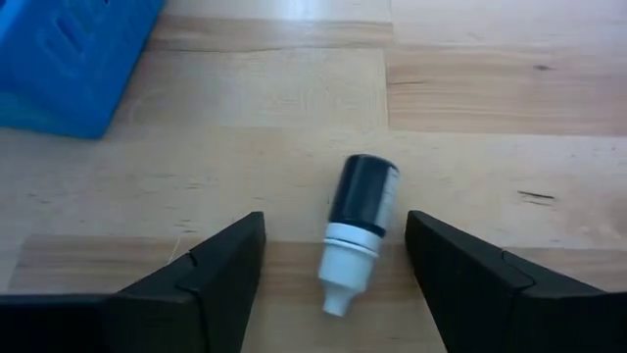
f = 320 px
shift to point the jaws at the small bottle at (362, 206): Right 0.004 meters and up 0.015 meters
